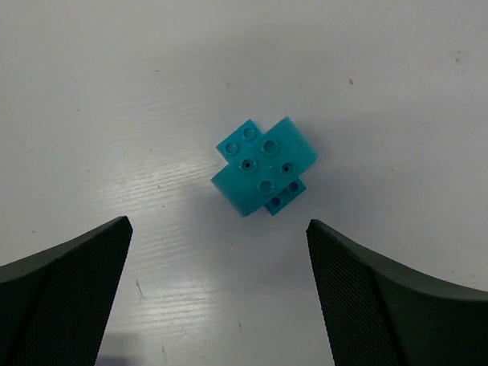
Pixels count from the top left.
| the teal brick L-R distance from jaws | 2.6 cm right |
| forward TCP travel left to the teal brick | 4.3 cm |
